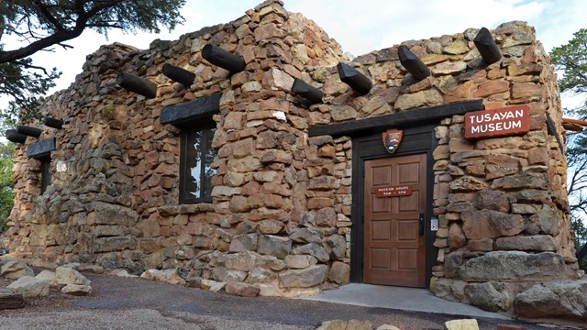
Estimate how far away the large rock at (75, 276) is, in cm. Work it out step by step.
Edge pixels: (56, 279), (90, 280)
Real size ≈ 37.1 cm
Apparent size = √((90 - 56)² + (280 - 279)²) = 34 px
Focal length ≈ 500 px
Depth = focal length × real size / apparent size = 500 × 37.1 / 34 = 545.6 cm
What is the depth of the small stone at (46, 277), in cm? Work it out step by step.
Edge pixels: (38, 273), (59, 285)
Real size ≈ 25.6 cm
Apparent size = √((59 - 38)² + (285 - 273)²) = 24 px
Depth = focal length × real size / apparent size = 500 × 25.6 / 24 = 533.3 cm
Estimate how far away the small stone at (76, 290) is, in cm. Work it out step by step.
Edge pixels: (61, 288), (92, 291)
Real size ≈ 31.2 cm
Apparent size = √((92 - 61)² + (291 - 288)²) = 31 px
Depth = focal length × real size / apparent size = 500 × 31.2 / 31 = 503.2 cm
